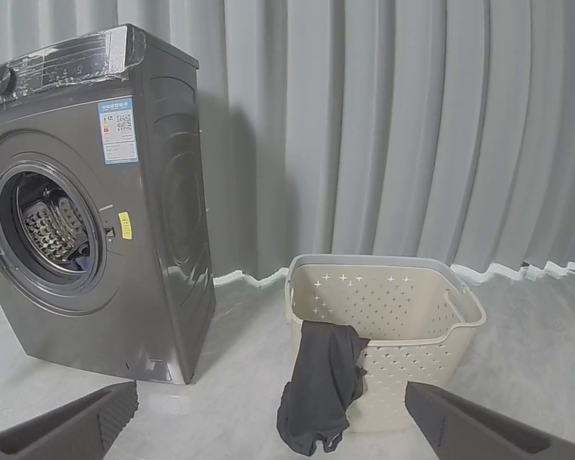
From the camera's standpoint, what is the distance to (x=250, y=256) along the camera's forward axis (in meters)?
1.151

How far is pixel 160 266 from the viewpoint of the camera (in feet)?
1.798

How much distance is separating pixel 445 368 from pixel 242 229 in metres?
0.838

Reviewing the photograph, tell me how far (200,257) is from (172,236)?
243 millimetres

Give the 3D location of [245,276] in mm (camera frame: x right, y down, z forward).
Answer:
(-178, 199, 1216)

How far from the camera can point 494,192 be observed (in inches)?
43.29

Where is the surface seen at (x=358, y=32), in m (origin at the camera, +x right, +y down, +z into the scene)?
(0.253, -0.676, 0.870)

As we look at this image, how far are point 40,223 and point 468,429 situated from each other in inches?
39.83

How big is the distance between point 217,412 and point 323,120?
95.6 centimetres

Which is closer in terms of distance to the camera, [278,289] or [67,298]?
[67,298]

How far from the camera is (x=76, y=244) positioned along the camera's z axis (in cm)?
66.7

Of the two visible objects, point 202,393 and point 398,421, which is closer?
point 398,421

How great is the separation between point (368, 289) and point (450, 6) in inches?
41.72

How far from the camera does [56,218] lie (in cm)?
75.8

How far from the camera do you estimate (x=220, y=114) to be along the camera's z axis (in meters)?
0.965

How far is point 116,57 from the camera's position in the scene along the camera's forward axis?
38.3 cm

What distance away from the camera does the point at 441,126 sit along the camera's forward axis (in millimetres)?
1027

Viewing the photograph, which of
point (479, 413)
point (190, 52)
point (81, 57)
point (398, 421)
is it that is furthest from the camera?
point (190, 52)

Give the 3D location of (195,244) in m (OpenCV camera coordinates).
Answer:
(-0.255, 0.039, 0.779)

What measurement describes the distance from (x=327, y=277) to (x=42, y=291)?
73.2cm

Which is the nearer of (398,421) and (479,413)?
(479,413)

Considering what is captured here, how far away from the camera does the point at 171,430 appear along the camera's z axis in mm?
572

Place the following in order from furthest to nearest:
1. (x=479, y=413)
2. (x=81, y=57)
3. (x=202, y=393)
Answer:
(x=202, y=393) → (x=81, y=57) → (x=479, y=413)
